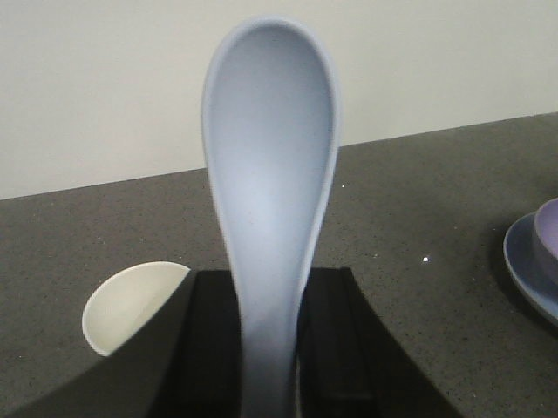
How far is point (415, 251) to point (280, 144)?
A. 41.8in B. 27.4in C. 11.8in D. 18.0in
D
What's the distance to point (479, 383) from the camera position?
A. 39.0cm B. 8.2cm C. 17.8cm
A
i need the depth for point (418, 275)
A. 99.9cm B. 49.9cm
B
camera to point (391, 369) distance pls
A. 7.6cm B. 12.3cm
A
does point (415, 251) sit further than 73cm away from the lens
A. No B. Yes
A
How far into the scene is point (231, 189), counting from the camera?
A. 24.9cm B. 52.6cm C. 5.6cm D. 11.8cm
D
